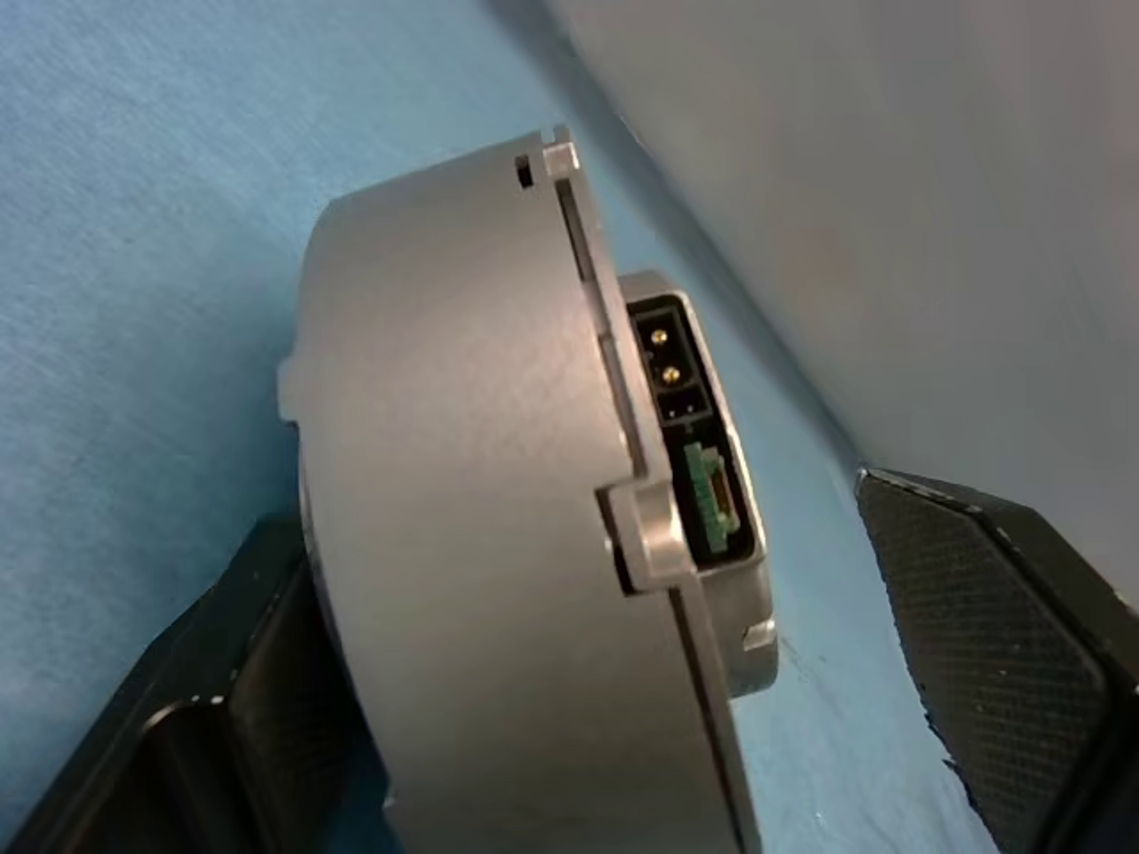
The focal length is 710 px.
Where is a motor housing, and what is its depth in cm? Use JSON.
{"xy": [463, 536], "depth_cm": 6.5}
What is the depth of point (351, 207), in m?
0.088
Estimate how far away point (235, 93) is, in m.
0.134
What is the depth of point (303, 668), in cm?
7.3
